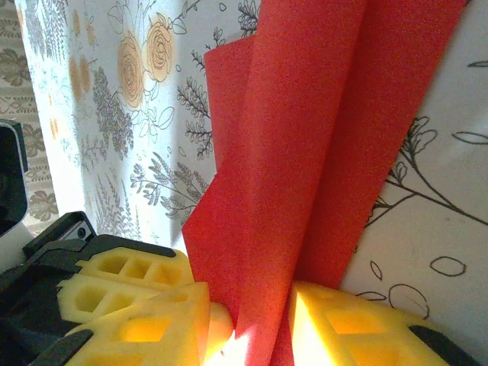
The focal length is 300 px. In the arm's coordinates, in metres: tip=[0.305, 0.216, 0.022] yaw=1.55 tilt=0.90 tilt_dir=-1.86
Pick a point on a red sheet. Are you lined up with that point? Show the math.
Red sheet: pixel (248, 225)
Spot straight below the gripper: (250, 296)
Offset right in the image ≈ -0.001 m
Offset up in the image ≈ 0.023 m
Image right, in the arm's axes = (cos(yaw), sin(yaw)) = (cos(1.55), sin(1.55)) = (0.021, 1.000)
Image up, in the arm's axes = (-sin(yaw), cos(yaw)) = (-1.000, 0.021)
Move = offset right × image right + offset up × image up = -0.001 × (0.021, 1.000) + 0.023 × (-1.000, 0.021) = (-0.023, -0.001) m
Target = tip + move = (0.305, 0.216) + (-0.023, -0.001) = (0.282, 0.215) m
Length of the move = √((-0.023)² + (-0.001)²) = 0.023 m
Lined up (within 0.02 m)? 0.023 ≥ 0.02, so no
